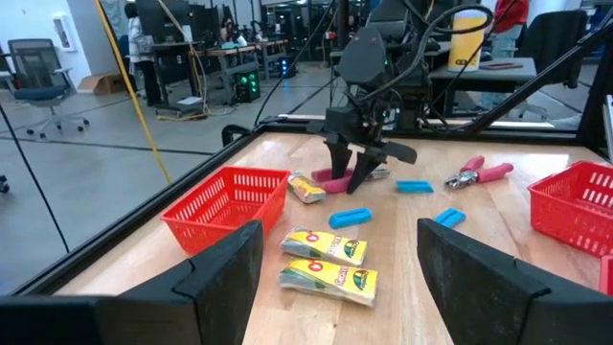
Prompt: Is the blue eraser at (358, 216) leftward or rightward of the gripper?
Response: right

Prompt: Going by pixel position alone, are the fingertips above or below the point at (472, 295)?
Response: Above.

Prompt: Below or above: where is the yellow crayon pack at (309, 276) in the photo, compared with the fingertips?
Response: Below.

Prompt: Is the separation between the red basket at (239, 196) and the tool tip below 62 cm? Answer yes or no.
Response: Yes.

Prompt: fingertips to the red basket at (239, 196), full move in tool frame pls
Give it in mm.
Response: left: 117, down: 136 and forward: 336

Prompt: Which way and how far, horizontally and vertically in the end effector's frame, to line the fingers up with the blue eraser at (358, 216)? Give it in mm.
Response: right: 55 and down: 138

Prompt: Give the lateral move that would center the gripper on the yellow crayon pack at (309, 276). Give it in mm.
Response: left: 10

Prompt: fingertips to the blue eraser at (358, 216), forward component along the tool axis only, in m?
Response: 0.279

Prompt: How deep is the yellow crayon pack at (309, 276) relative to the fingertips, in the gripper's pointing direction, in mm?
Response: 155

